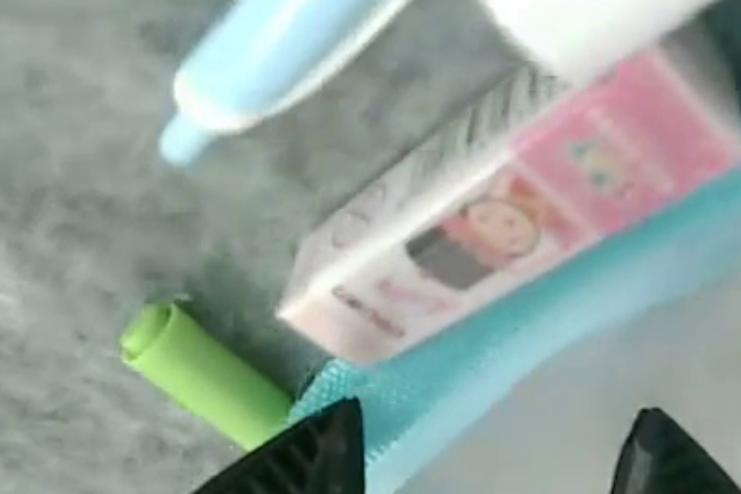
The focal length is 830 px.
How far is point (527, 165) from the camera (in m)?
0.083
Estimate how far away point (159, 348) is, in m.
0.120
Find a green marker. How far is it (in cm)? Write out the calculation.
Pixel: (165, 345)
Endpoints: (182, 406), (227, 350)
Size in pixels = √((227 − 182)² + (406 − 350)²) = 72 px
Real size ≈ 1.1 cm
Distance = focal length × real size / size in pixels = 830 × 1.1 / 72 = 12.7 cm
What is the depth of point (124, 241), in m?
0.116
